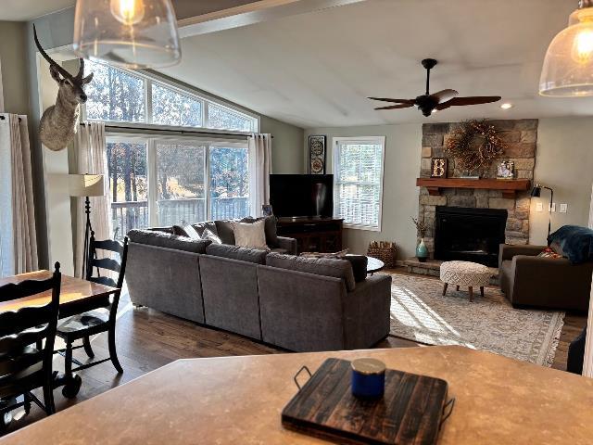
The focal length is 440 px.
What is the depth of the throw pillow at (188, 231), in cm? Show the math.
Endpoints: (172, 229), (201, 235)
True span ≈ 35.0 cm
Span in pixels = √((201 − 172)² + (235 − 229)²) = 30 px
Distance = focal length × true span / span in pixels = 440 × 35.0 / 30 = 513.3 cm
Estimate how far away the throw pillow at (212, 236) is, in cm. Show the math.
Endpoints: (201, 235), (222, 242)
True span ≈ 27.0 cm
Span in pixels = √((222 − 201)² + (242 − 235)²) = 22 px
Distance = focal length × true span / span in pixels = 440 × 27.0 / 22 = 540.0 cm
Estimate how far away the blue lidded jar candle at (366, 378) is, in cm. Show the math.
Endpoints: (368, 357), (368, 399)
True span ≈ 11.1 cm
Span in pixels = 399 − 357 = 42 px
Distance = focal length × true span / span in pixels = 440 × 11.1 / 42 = 116.3 cm
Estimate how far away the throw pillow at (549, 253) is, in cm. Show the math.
Endpoints: (538, 254), (562, 256)
True span ≈ 28.6 cm
Span in pixels = √((562 − 538)² + (256 − 254)²) = 24 px
Distance = focal length × true span / span in pixels = 440 × 28.6 / 24 = 524.3 cm
